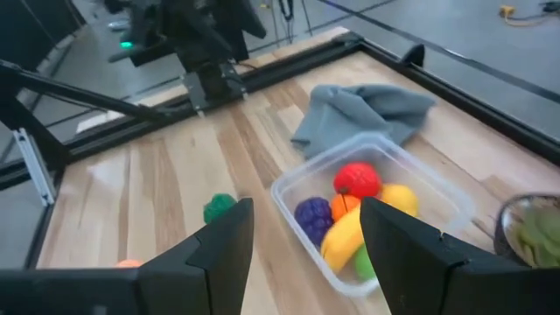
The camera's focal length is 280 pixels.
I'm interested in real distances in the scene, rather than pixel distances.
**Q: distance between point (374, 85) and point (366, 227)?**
395 mm

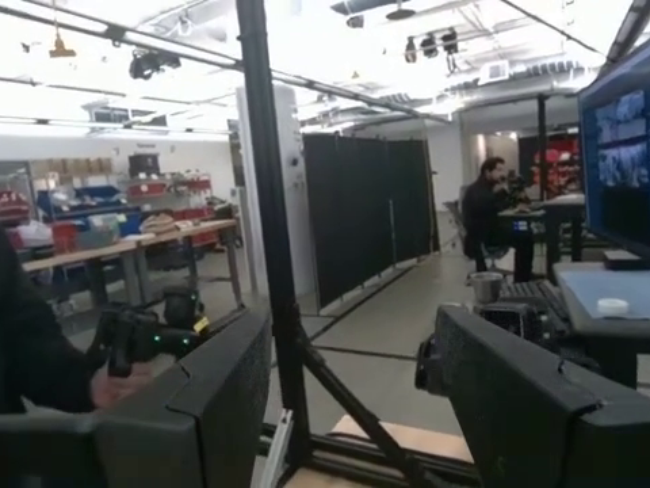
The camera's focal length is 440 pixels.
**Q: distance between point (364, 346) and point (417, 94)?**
3170 mm

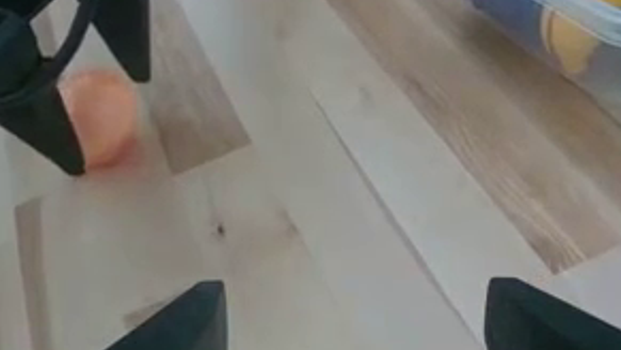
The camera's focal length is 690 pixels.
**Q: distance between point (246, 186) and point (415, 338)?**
122 mm

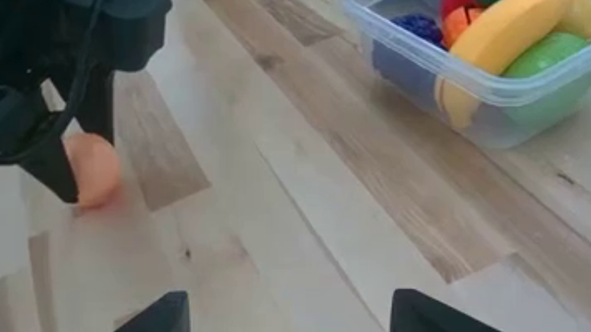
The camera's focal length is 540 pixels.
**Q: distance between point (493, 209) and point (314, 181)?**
111 mm

